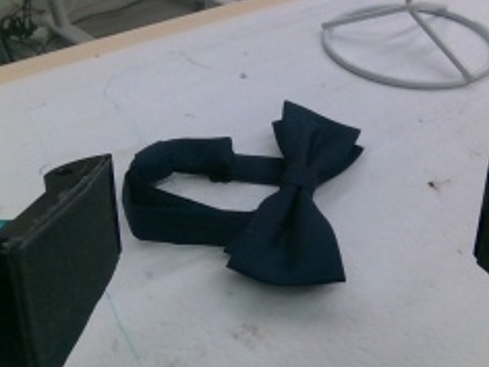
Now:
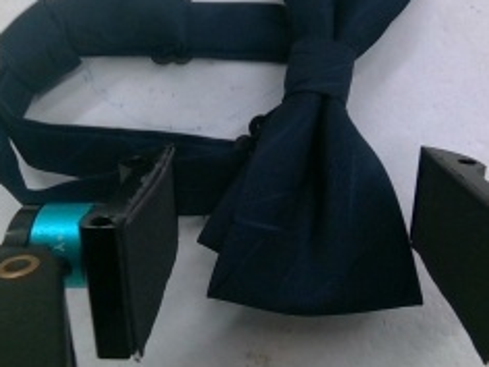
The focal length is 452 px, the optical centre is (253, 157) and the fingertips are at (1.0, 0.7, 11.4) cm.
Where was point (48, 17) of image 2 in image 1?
[161, 148]
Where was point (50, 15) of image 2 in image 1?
[163, 147]
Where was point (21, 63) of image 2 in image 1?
[145, 166]
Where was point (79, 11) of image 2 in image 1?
[177, 147]
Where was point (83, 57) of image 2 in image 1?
[174, 171]
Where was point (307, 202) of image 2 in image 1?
[284, 236]
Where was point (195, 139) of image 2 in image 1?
[226, 210]
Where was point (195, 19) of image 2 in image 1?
[236, 160]
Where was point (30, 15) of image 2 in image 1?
[153, 146]
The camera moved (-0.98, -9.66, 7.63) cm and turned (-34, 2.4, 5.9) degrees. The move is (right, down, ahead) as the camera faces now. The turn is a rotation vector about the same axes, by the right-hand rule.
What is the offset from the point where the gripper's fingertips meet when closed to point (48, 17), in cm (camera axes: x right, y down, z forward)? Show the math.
In image 1: (161, 148)
Lens distortion: small
Without the rotation = (161, 148) rotated by (34, -2.4, -5.9) degrees = (102, -148)
Disparity in y = -148 - 17 = -165 px
Pixels from centre = -148 - 157 = -305 px
Depth = (focal length · move down - pixels from centre · move ahead) / disparity = (452 · (-9.66) - (-305) · 7.63) / (-165) = (-4366.32 - (-2327.15)) / (-165) = -2039.17 / (-165) = 12.4 cm
Right of the camera = (x - centre x) · depth / focal length = (48 - 253) · 12.4 / 452 = -5.6 cm
Down from the camera = (y - centre y) · depth / focal length = (17 - 157) · 12.4 / 452 = -3.8 cm
From the fingertips = (right, down, depth) - fingertips = (-5.6, -3.8, 12.4) - (1.0, 0.7, 11.4) = (-6.6, -4.5, 1.0) cm
Between the fingers? no
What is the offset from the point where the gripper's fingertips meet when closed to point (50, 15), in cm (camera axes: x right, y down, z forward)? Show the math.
In image 1: (163, 147)
Lens distortion: small
Without the rotation = (163, 147) rotated by (34, -2.4, -5.9) degrees = (104, -150)
Disparity in y = -150 - 15 = -165 px
Pixels from centre = -150 - 157 = -307 px
Depth = (focal length · move down - pixels from centre · move ahead) / disparity = (452 · (-9.66) - (-307) · 7.63) / (-165) = (-4366.32 - (-2342.41)) / (-165) = -2023.91 / (-165) = 12.3 cm
Right of the camera = (x - centre x) · depth / focal length = (50 - 253) · 12.3 / 452 = -5.5 cm
Down from the camera = (y - centre y) · depth / focal length = (15 - 157) · 12.3 / 452 = -3.9 cm
From the fingertips = (right, down, depth) - fingertips = (-5.5, -3.9, 12.3) - (1.0, 0.7, 11.4) = (-6.5, -4.6, 0.9) cm
Between the fingers? no
